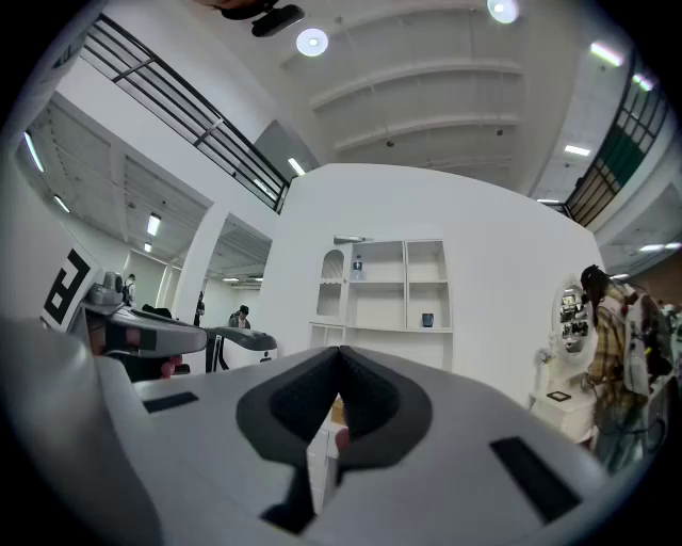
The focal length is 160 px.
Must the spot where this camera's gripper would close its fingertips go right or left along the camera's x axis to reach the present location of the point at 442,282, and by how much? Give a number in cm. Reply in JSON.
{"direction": "right", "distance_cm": 65.6}

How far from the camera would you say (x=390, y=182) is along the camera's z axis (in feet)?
5.480

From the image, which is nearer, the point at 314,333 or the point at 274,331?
the point at 314,333

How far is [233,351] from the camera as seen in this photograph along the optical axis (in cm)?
109.0

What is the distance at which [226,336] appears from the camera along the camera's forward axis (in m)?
1.151

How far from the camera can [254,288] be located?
4.896 m

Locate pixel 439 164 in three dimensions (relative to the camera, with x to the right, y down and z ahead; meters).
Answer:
(2.568, -2.787, 3.391)

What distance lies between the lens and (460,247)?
1130mm

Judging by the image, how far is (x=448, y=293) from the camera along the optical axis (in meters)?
0.908

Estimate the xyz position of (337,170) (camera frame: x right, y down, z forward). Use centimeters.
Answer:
(-6.7, -152.4, 220.1)

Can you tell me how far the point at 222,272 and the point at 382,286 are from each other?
20.555ft

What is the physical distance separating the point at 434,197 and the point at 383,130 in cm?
349.4

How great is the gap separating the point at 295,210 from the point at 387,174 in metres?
1.366

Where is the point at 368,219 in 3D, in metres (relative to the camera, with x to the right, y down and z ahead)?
(0.274, -0.536, 1.610)

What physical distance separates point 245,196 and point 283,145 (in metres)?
2.582

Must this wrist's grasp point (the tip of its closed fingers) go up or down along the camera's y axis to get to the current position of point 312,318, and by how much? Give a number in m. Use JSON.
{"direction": "down", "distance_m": 0.301}

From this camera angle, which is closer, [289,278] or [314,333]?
[314,333]

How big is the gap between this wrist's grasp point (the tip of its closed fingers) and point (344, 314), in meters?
1.008

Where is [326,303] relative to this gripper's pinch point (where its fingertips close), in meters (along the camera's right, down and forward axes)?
(-0.104, 0.186, 1.057)

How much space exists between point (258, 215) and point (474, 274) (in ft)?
8.602

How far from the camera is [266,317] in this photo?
5.878ft

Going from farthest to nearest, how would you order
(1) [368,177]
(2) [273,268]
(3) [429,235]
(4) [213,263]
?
1. (4) [213,263]
2. (2) [273,268]
3. (1) [368,177]
4. (3) [429,235]

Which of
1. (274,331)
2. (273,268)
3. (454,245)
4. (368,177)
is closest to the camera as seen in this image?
(454,245)

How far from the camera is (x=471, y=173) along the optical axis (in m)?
3.239

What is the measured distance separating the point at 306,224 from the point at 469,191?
6.205 ft

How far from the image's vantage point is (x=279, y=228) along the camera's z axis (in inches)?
89.90

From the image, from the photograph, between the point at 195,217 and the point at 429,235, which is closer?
the point at 429,235
